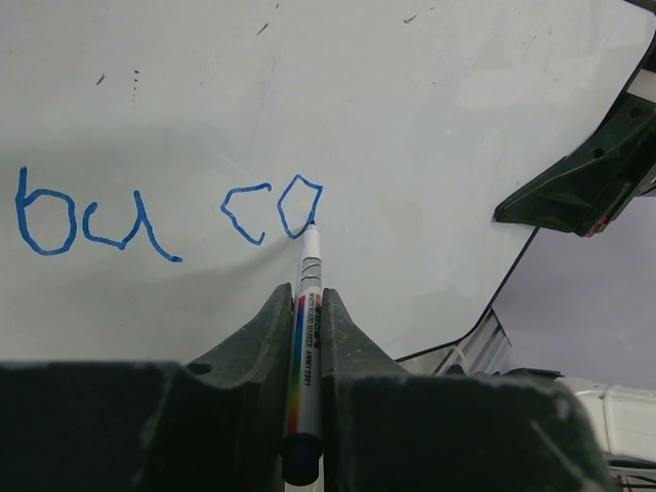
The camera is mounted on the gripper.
Camera-to-surface at [71, 60] range (millimetres)? 123 millimeters
Camera-to-surface at [236, 232] range (millimetres)? 192 millimeters
Camera-to-surface at [282, 288] range (millimetres)? 138 millimeters
